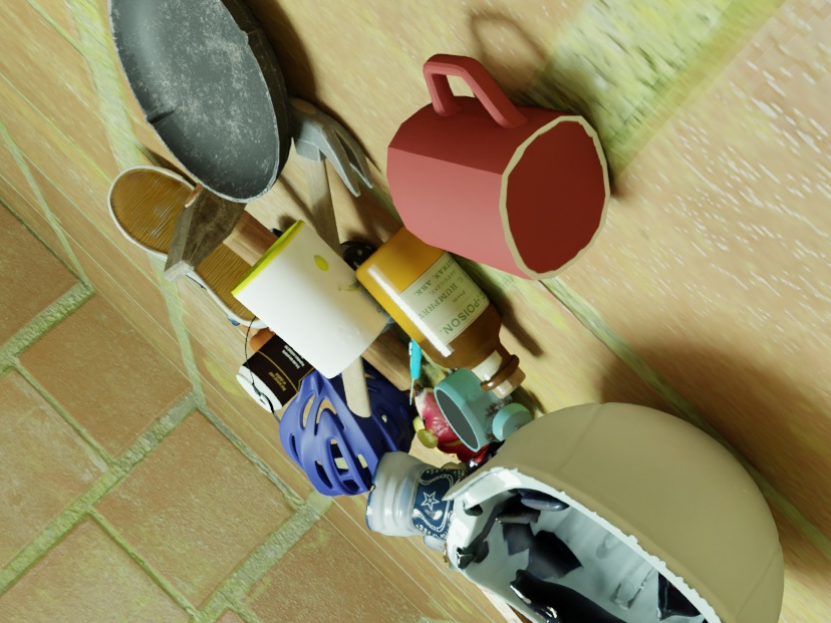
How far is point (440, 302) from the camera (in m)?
0.703
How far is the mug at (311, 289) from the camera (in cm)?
75.1
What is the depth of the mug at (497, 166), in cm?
50.7
